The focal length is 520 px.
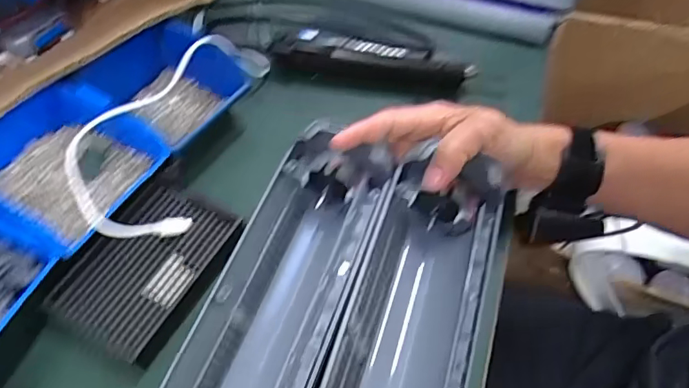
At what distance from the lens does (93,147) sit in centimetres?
44.9

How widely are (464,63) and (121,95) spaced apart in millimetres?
354

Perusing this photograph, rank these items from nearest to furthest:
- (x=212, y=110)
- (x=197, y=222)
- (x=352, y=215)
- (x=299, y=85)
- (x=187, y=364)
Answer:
(x=187, y=364) → (x=352, y=215) → (x=197, y=222) → (x=212, y=110) → (x=299, y=85)

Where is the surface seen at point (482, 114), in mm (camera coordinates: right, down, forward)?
(103, -60, 395)

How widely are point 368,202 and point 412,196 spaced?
0.136 feet

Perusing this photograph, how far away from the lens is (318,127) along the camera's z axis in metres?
0.409

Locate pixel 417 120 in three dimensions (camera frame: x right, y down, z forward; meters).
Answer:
(0.056, -0.057, 0.406)

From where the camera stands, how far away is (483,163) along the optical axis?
39.6 centimetres

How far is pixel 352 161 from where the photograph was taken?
0.408 meters

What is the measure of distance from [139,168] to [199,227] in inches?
3.12

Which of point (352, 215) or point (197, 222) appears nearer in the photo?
point (352, 215)

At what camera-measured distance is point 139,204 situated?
43.7cm

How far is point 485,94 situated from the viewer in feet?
1.835

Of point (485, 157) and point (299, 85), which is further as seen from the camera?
point (299, 85)

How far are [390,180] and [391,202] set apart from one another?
17 millimetres

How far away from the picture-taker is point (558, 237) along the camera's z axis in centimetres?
44.8

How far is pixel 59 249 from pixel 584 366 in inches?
18.87

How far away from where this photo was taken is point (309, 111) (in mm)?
548

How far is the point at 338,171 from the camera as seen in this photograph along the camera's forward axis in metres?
0.403

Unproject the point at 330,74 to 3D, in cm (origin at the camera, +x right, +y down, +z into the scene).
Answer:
(-1.5, -12.4, 54.2)

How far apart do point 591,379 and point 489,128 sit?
0.278m

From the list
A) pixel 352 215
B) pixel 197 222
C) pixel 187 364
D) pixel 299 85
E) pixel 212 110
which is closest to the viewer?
pixel 187 364

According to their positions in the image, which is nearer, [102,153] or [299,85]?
[102,153]
